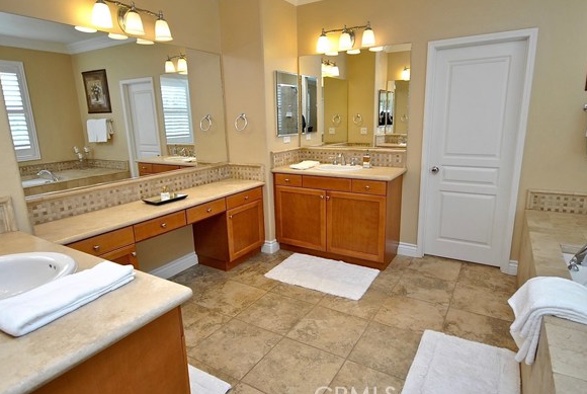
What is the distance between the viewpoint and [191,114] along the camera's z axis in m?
3.40

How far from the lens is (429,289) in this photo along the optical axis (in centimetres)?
287

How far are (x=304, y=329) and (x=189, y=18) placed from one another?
2814mm

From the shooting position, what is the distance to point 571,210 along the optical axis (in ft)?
8.94

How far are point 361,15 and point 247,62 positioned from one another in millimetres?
1214

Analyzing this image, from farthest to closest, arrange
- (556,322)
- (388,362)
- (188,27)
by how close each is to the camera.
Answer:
(188,27)
(388,362)
(556,322)

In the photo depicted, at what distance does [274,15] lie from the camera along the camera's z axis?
336 cm

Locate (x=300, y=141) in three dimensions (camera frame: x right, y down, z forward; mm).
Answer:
(78, -649, 3966)

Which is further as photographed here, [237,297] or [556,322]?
[237,297]

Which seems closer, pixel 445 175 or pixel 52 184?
pixel 52 184

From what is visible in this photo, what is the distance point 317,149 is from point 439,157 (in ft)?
4.33

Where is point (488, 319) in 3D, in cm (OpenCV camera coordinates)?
(139, 87, 243)

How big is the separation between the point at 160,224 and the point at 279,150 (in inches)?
62.8

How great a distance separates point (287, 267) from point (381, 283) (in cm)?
89

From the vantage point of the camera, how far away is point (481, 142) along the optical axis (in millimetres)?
3069

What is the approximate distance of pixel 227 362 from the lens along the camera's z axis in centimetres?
210

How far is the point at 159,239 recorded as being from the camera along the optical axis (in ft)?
10.1

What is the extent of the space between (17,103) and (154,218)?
1054mm

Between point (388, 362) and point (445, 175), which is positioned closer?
point (388, 362)

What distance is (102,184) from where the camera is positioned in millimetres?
2583

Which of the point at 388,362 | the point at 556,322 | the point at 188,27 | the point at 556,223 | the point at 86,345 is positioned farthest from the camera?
the point at 188,27

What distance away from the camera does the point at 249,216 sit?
341cm

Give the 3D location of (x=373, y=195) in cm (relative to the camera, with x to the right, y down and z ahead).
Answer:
(73, -1, 309)
